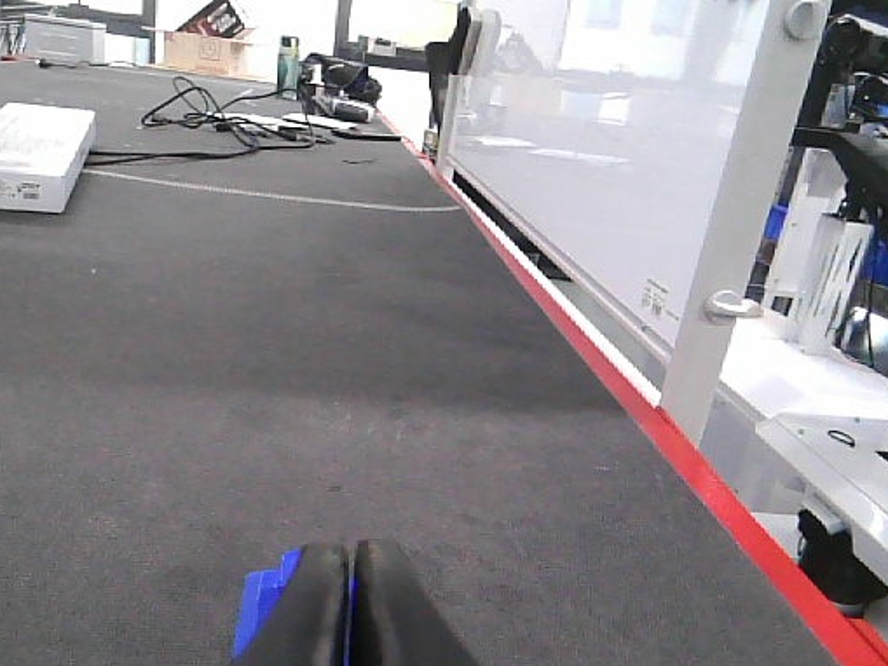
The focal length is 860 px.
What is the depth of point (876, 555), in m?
1.17
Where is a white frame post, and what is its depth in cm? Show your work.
Pixel: (737, 211)
Opposite edges: (712, 209), (764, 224)
Apparent size = √((764 - 712)² + (224 - 209)²) = 54 px
Physical size ≈ 3.8 cm
Distance from the camera = focal length × physical size / apparent size = 860 × 3.8 / 54 = 60.5 cm
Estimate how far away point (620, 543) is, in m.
0.49
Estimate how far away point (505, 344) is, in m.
0.78
